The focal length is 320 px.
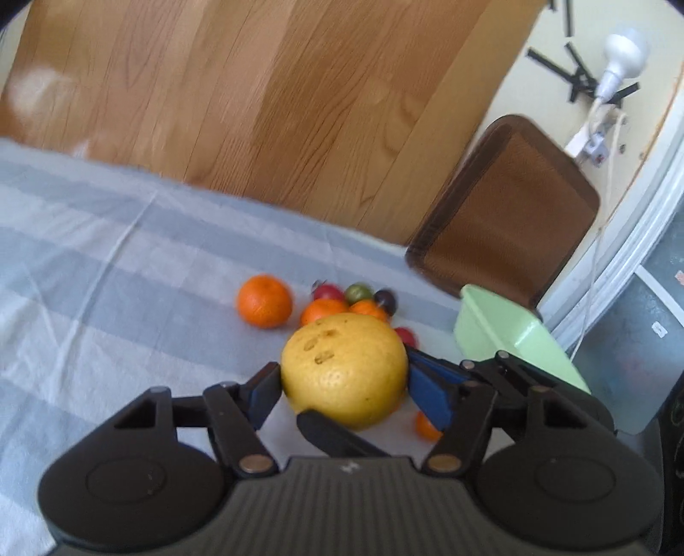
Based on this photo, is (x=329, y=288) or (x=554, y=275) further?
(x=554, y=275)

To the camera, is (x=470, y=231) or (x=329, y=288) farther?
(x=470, y=231)

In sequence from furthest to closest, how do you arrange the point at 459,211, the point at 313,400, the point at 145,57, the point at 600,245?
the point at 600,245, the point at 459,211, the point at 145,57, the point at 313,400

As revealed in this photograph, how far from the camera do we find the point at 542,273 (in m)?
0.595

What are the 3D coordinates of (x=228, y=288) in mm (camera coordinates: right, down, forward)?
(-96, -3, 241)

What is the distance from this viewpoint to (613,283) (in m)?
0.518

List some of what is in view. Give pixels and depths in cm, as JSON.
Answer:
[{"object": "pale green tub", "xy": [509, 331], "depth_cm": 40.4}, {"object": "big yellow grapefruit", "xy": [344, 369], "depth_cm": 12.6}, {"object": "wooden panel", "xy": [257, 93], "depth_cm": 33.0}]

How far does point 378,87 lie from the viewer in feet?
1.146

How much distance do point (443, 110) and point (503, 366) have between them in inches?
14.45

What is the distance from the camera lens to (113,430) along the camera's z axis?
0.058 metres

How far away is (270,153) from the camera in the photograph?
0.384m

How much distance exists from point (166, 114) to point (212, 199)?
14.2cm

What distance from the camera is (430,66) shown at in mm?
334

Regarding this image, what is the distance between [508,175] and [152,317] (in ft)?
1.620

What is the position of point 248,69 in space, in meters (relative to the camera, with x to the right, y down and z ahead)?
(-0.125, -0.277, 0.308)

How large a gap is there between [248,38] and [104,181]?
0.241 meters

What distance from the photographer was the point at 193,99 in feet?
1.034

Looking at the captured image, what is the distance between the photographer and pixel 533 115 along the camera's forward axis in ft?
1.269
